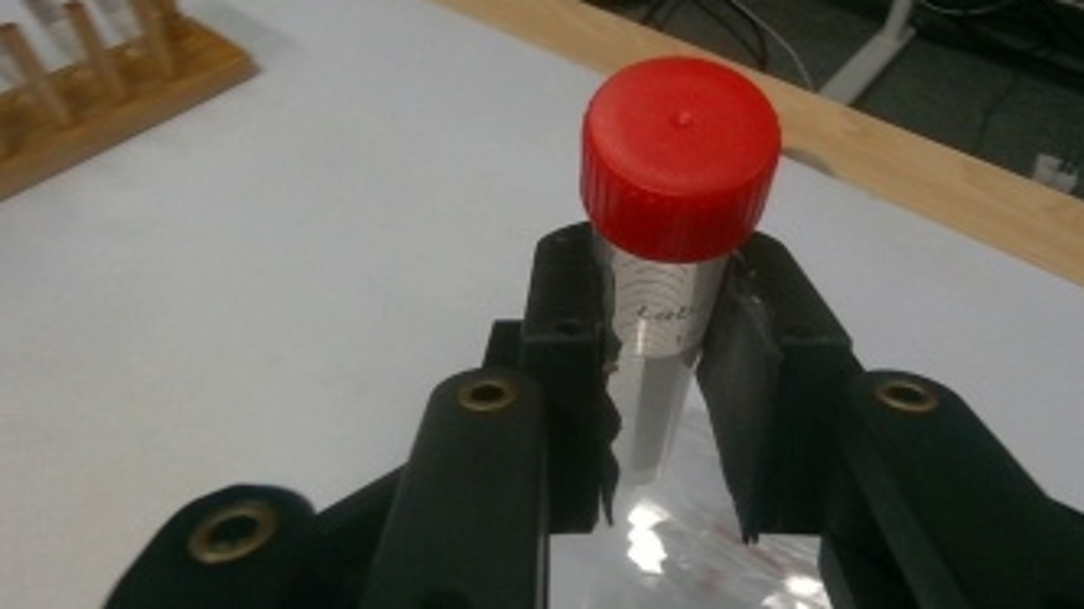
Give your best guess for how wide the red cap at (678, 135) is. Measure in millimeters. For the red cap at (678, 135), the width is 19 millimeters.
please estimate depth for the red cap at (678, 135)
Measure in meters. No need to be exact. The red cap at (678, 135) has a depth from the camera of 0.07 meters.
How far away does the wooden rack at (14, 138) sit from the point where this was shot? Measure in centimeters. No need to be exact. Measured from the camera, the wooden rack at (14, 138) is 36 centimeters away.
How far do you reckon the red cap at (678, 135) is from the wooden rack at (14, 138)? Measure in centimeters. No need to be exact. Taking depth into account, the red cap at (678, 135) and the wooden rack at (14, 138) are 42 centimeters apart.
